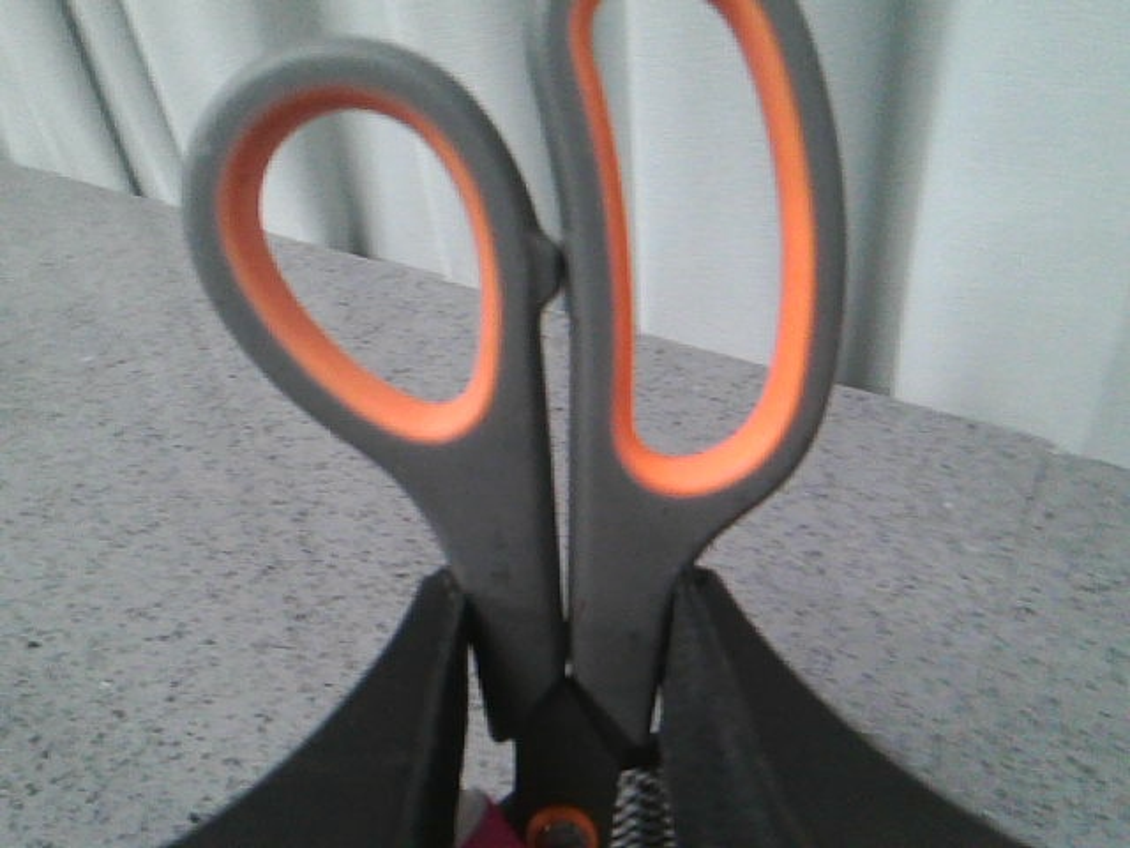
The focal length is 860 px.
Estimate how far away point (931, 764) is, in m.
0.233
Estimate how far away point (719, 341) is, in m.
0.390
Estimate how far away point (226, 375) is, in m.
0.398
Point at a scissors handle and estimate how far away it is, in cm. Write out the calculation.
Location: (468, 454)
Endpoints: (335, 431), (557, 284)
Apparent size = √((557 − 335)² + (431 − 284)²) = 266 px
True size ≈ 3.2 cm
Distance from the camera = focal length × true size / apparent size = 860 × 3.2 / 266 = 10.3 cm
